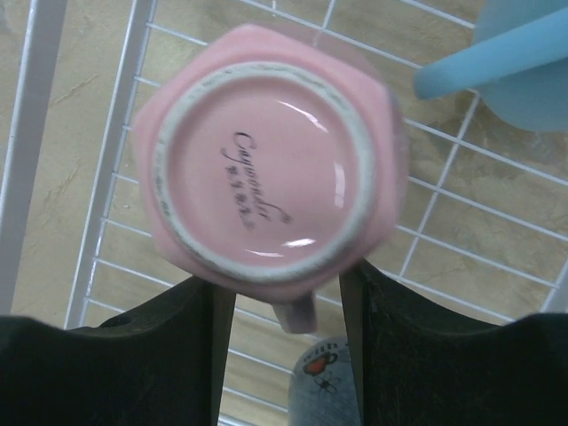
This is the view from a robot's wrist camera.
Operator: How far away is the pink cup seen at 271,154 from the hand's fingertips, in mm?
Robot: Looks like 78 mm.
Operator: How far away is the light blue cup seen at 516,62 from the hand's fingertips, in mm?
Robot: Looks like 108 mm.
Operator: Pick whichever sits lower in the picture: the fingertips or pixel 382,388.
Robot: Pixel 382,388 is lower in the picture.
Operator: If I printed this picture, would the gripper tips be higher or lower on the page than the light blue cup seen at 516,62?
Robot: The gripper tips are lower in the picture.
